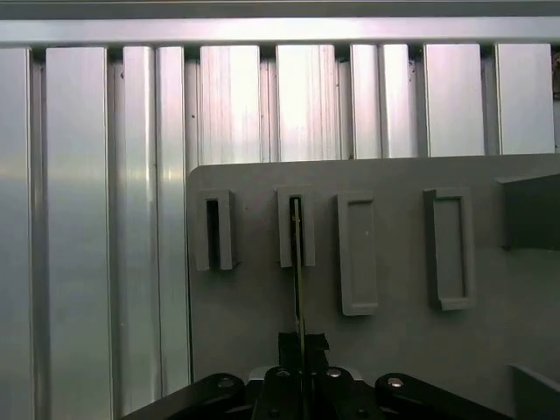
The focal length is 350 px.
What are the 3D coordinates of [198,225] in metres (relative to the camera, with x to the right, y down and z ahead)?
(-0.035, 0.005, 0.153)

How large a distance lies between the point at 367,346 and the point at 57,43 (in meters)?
0.223

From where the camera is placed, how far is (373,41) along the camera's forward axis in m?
0.185

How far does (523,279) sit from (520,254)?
0.043 ft

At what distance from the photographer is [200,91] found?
183 mm

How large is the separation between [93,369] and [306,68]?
0.628 feet

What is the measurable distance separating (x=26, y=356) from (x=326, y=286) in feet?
0.512

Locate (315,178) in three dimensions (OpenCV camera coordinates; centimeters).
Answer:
(1.8, -1.8, 17.3)

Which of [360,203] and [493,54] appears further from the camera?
[493,54]

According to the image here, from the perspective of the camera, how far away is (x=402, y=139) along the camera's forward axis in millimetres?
183

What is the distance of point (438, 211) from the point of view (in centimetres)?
16.7

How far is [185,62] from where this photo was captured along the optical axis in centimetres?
18.5

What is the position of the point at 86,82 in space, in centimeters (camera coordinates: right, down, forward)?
(-10.0, -6.9, 17.9)

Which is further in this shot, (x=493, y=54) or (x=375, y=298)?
(x=493, y=54)

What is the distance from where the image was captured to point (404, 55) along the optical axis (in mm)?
185

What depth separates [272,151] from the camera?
18.2cm

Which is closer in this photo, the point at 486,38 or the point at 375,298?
the point at 375,298

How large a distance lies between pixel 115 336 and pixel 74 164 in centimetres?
9.1

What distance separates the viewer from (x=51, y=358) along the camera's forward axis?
175mm

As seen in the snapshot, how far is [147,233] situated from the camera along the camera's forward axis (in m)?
0.179

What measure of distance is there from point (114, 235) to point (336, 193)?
4.58 inches
